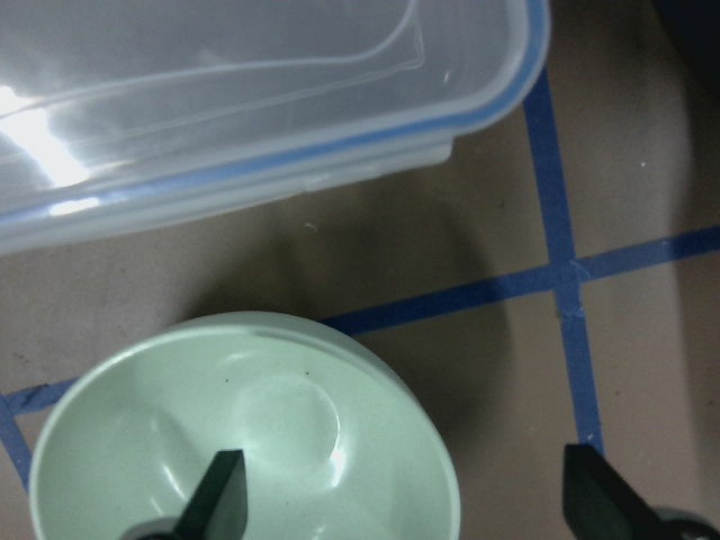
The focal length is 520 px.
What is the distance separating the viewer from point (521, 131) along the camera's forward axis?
18.6 centimetres

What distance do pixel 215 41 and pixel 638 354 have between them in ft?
0.651

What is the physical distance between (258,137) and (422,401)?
122mm

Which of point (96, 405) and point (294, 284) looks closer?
point (96, 405)

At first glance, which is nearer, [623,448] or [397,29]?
[397,29]

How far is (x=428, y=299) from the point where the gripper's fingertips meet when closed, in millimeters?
64

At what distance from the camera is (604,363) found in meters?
0.210

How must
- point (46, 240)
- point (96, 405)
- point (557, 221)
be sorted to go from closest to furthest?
point (46, 240) < point (96, 405) < point (557, 221)

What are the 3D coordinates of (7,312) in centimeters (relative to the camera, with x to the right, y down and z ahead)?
(-13.9, 1.6, 20.4)

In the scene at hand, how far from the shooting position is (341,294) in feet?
0.662

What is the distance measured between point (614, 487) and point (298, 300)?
12.3 centimetres

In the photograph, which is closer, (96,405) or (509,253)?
(96,405)

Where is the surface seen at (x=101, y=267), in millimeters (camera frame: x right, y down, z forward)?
(-99, -2, 199)

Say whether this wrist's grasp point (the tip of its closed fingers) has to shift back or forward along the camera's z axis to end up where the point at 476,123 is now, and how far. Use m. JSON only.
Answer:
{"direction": "back", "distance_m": 0.050}

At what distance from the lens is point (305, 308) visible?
203mm

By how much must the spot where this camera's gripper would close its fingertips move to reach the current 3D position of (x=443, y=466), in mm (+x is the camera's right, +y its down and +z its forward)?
(13, 1, -3)

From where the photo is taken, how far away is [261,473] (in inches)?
8.57

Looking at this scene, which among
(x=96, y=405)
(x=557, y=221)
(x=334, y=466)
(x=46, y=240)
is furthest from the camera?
(x=334, y=466)

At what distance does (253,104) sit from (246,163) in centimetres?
8.1

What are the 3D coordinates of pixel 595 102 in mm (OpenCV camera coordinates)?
(82, -59, 183)

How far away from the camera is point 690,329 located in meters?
0.206

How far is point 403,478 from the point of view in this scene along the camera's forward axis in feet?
0.622

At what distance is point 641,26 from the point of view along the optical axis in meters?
0.176

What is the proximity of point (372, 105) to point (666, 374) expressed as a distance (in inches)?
6.24

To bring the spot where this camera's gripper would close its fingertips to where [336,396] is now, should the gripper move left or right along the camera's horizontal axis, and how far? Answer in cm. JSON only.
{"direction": "left", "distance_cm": 2.2}

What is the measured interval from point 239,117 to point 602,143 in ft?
0.426

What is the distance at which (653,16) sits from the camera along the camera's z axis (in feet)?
0.576
